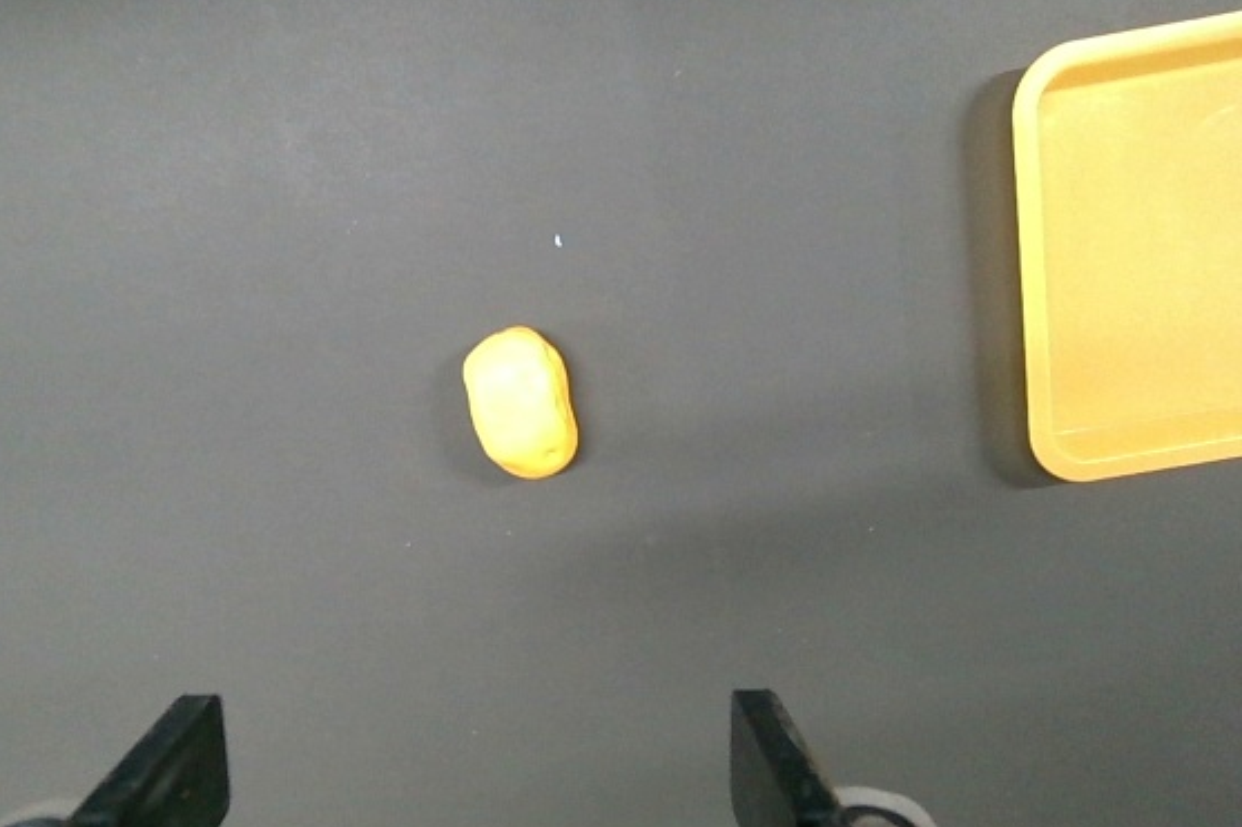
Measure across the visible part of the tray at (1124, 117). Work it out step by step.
True span ≈ 26.4 cm
Opposite edges: (1127, 32), (1127, 473)
Span in pixels = 473 − 32 = 441 px
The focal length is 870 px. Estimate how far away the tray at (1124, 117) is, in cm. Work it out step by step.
Distance from the camera = focal length × true span ÷ span in pixels = 870 × 26.4 ÷ 441 = 52.1 cm
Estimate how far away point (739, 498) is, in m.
0.57
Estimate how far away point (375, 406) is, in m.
0.56
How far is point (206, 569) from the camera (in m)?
0.58
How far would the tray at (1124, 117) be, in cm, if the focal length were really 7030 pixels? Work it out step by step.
Distance from the camera = focal length × true span ÷ span in pixels = 7030 × 26.4 ÷ 441 = 420.8 cm
